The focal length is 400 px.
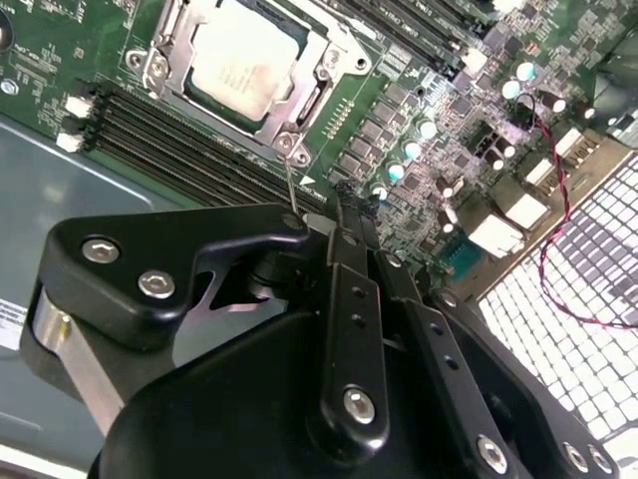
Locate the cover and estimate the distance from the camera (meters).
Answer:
(299, 110), 0.194 meters

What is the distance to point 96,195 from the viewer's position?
0.20 meters

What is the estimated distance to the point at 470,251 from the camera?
22.8 cm

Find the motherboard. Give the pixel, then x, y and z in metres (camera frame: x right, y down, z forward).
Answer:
(419, 110), at (0.051, -0.064, 0.197)

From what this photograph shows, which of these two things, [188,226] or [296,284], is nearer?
[188,226]

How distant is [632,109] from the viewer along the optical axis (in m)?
0.17

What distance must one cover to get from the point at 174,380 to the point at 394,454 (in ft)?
0.12

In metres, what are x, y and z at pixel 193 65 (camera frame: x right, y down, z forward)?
(-0.058, -0.081, 0.184)

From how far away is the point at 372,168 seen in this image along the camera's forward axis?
213 mm

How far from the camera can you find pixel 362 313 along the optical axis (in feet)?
0.28

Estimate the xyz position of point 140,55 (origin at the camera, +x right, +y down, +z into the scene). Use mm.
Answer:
(-85, -88, 189)

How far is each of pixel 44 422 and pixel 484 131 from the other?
0.703ft

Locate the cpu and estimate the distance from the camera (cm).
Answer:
(242, 54), 18.0 cm

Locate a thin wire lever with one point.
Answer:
(290, 189)

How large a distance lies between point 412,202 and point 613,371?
0.396ft

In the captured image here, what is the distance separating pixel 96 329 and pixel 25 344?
2.5cm

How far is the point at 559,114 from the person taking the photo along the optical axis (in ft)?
0.63

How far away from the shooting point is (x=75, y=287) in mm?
68

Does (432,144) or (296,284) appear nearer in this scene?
(296,284)

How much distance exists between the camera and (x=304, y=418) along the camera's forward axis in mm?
64

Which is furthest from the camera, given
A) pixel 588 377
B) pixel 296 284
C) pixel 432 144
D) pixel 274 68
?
pixel 432 144
